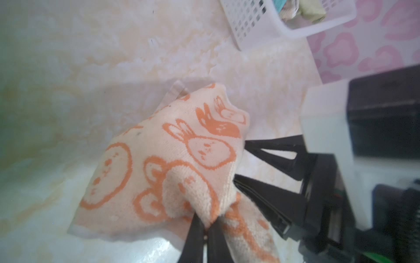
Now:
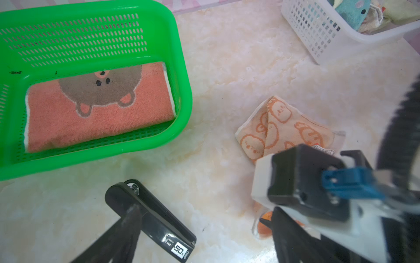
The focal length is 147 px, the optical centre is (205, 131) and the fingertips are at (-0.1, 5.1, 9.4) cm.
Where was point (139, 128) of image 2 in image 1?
out of view
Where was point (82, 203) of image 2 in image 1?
out of view
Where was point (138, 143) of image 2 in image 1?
out of view
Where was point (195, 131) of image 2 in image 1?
[44, 162]
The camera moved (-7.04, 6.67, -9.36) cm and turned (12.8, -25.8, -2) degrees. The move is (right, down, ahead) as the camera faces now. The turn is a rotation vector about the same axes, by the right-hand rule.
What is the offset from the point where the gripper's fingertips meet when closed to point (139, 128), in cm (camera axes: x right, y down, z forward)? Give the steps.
Same point in image 1: out of view, so can't triangulate
Estimated depth ≈ 27.3 cm
Right of the camera ≈ -12.1 cm
Down from the camera ≈ -0.5 cm
Offset = (right, down, depth) - fingertips = (-12.1, -0.5, 27.3) - (-0.1, 5.1, 9.4) = (-12.0, -5.6, 17.9) cm
Between the fingers? no
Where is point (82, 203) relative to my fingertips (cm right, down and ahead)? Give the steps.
Same point in image 1: out of view, so can't triangulate
Estimated depth ≈ 25.0 cm
Right of the camera ≈ -20.9 cm
Down from the camera ≈ 11.5 cm
Offset = (right, down, depth) - fingertips = (-20.9, 11.5, 25.0) - (-0.1, 5.1, 9.4) = (-20.8, 6.4, 15.6) cm
Between the fingers? no
